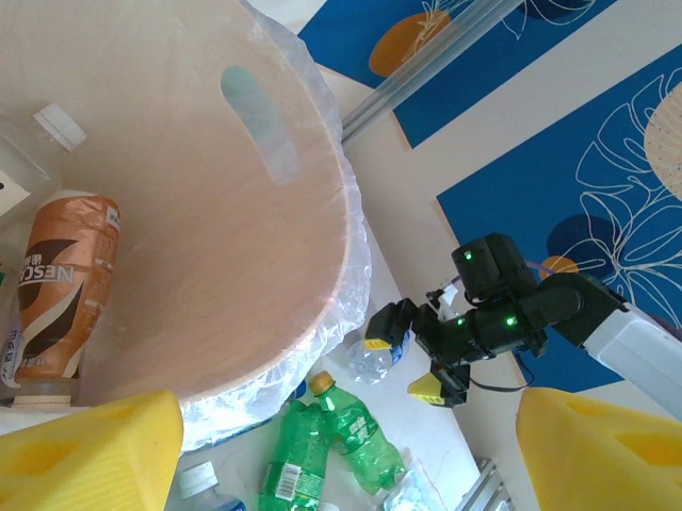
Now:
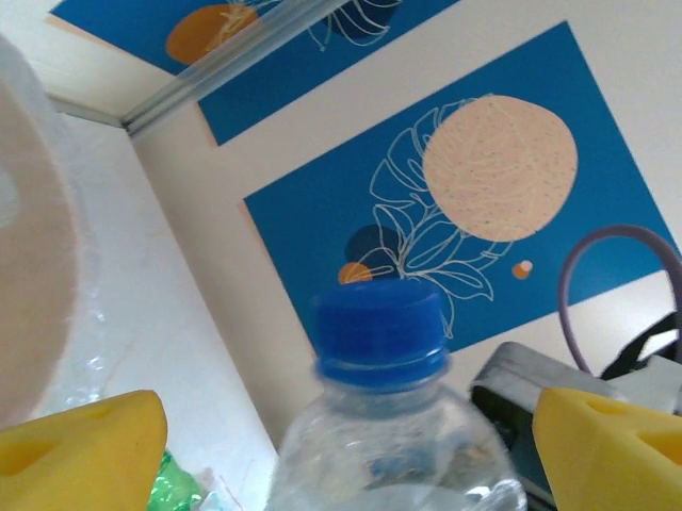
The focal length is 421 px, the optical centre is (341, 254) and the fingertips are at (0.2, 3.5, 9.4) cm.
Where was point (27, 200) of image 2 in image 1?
[304, 158]
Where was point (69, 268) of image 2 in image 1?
[340, 203]
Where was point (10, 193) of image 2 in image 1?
[290, 157]
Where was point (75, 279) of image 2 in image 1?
[345, 210]
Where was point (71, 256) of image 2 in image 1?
[341, 194]
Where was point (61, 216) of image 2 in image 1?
[331, 165]
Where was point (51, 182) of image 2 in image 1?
[323, 141]
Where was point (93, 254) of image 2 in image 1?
[356, 193]
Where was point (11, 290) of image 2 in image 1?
[294, 226]
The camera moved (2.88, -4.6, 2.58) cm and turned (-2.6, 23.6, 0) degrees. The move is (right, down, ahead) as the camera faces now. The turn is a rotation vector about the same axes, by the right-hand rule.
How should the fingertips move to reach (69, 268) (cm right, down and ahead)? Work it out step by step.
In image 1: (340, 203)
Lens distortion: small
Without the rotation = (340, 203) rotated by (2.6, -23.6, 0) degrees = (155, 178)
Parallax in y = 178 - 268 = -90 px
Pixels from centre = 178 - 254 = -76 px
Depth = (focal length * move down - pixels from centre * move ahead) / parallax = (421 * (-4.6) - (-76) * 2.58) / (-90) = (-1936.6 - (-196.08)) / (-90) = -1740.52 / (-90) = 19.3 cm
Right of the camera = (x - centre x) * depth / focal length = (69 - 341) * 19.3 / 421 = -12.5 cm
Down from the camera = (y - centre y) * depth / focal length = (268 - 254) * 19.3 / 421 = 0.6 cm
Offset = (right, down, depth) - fingertips = (-12.5, 0.6, 19.3) - (0.2, 3.5, 9.4) = (-12.7, -2.9, 9.9) cm
Would the fingertips close on that exact spot? no
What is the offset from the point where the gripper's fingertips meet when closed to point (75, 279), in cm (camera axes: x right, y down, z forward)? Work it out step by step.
In image 1: (345, 210)
Lens distortion: small
Without the rotation = (345, 210) rotated by (2.6, -23.6, 0) degrees = (161, 186)
Parallax in y = 186 - 279 = -93 px
Pixels from centre = 186 - 254 = -68 px
Depth = (focal length * move down - pixels from centre * move ahead) / parallax = (421 * (-4.6) - (-68) * 2.58) / (-93) = (-1936.6 - (-175.44)) / (-93) = -1761.16 / (-93) = 18.9 cm
Right of the camera ~ -12.1 cm
Down from the camera ~ 1.1 cm
Offset = (right, down, depth) - fingertips = (-12.1, 1.1, 18.9) - (0.2, 3.5, 9.4) = (-12.3, -2.4, 9.5) cm
Would the fingertips close on that exact spot? no
